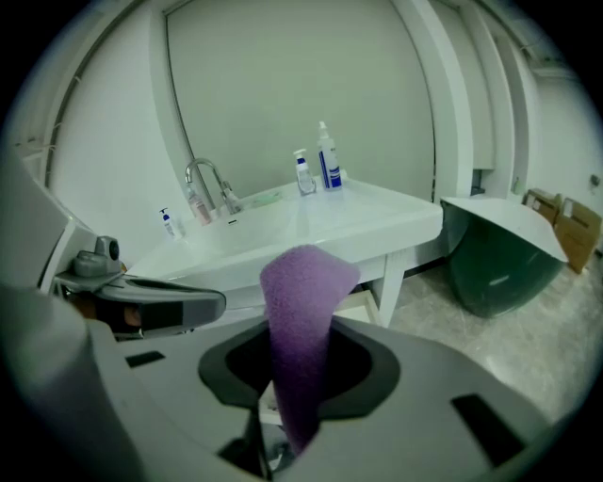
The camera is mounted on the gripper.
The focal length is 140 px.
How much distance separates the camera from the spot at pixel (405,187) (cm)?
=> 82.1 centimeters
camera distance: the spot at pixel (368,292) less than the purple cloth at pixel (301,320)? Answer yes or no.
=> no
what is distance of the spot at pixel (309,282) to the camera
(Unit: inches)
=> 3.4 inches
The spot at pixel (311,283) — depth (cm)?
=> 8.6 centimeters
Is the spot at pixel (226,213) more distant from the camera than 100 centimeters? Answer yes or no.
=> no
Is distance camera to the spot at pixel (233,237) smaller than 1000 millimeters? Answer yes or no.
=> yes
